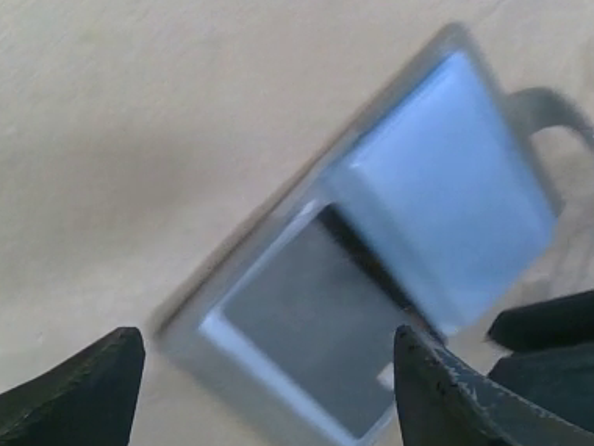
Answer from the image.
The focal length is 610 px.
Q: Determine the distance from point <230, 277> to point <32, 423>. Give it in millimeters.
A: roughly 122 mm
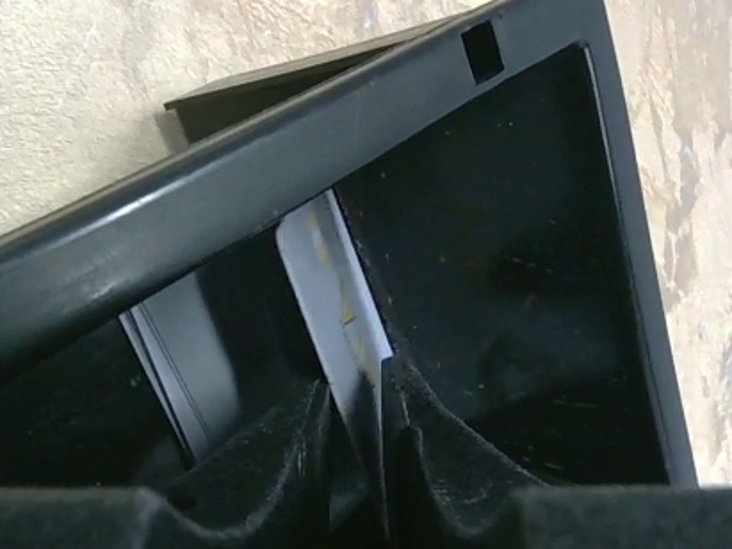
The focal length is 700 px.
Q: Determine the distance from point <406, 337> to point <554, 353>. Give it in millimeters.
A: roughly 41 mm
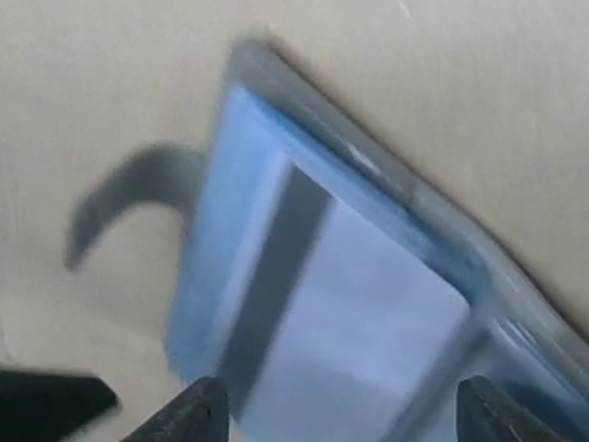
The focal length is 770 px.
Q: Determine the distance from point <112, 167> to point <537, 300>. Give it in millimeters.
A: roughly 155 mm
